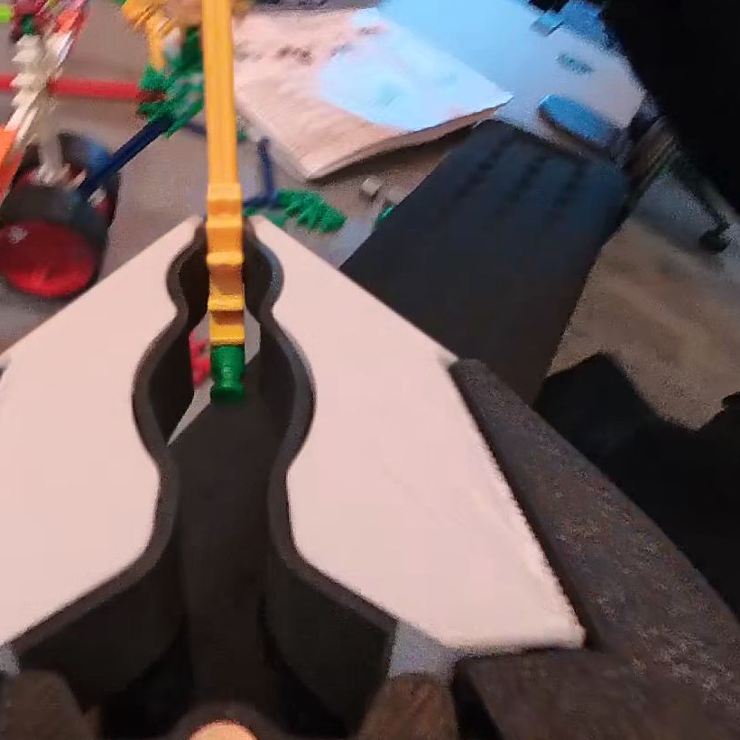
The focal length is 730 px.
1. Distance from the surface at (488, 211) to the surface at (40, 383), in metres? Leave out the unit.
0.347
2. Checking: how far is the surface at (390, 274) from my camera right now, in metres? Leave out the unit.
0.337
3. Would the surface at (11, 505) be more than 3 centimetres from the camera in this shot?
yes
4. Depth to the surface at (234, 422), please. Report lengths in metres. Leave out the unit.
0.255
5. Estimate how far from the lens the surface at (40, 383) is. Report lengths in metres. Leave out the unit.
0.085
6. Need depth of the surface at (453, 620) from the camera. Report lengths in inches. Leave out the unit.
2.7
